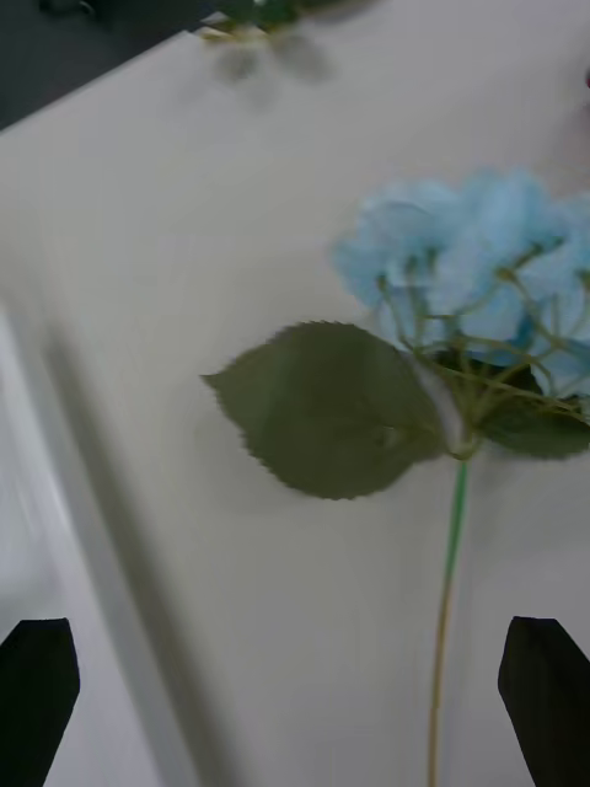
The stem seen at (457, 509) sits 22 cm from the camera.
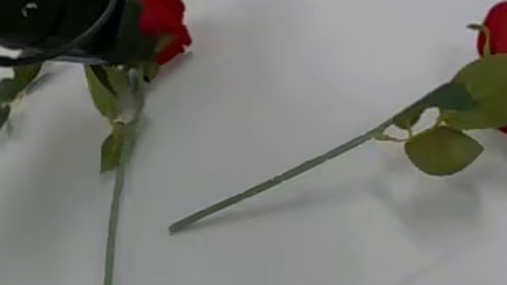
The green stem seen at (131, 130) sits 59 cm from the camera.
